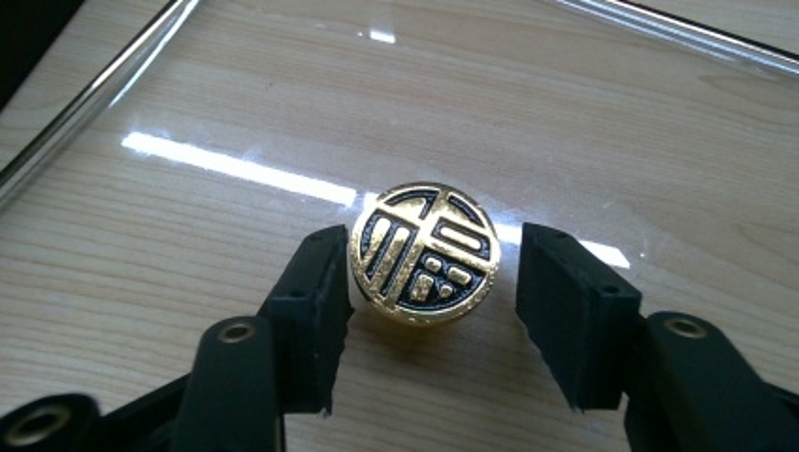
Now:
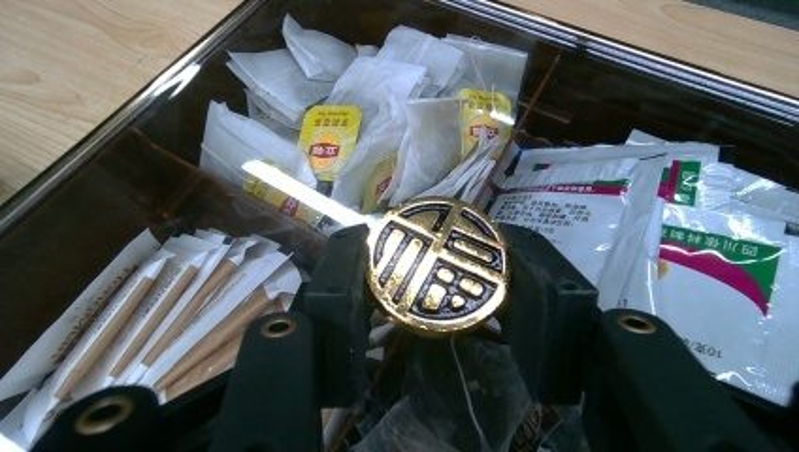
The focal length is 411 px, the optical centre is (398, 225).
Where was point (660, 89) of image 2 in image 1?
out of view
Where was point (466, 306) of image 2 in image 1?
moved
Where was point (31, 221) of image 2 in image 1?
out of view
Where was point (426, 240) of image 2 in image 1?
moved
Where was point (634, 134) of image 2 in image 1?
out of view
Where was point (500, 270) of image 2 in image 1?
moved
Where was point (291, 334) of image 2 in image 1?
on the gripper
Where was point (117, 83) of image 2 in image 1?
out of view
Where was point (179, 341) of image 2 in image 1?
out of view
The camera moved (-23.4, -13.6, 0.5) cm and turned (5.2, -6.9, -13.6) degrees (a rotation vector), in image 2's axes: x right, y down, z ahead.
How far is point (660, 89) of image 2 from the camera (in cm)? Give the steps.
Same point in image 1: out of view, so can't triangulate
Depth by eye ≈ 16.3 cm
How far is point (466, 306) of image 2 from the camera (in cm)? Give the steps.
Same point in image 1: it moved, so can't triangulate
Depth by eye ≈ 8.3 cm
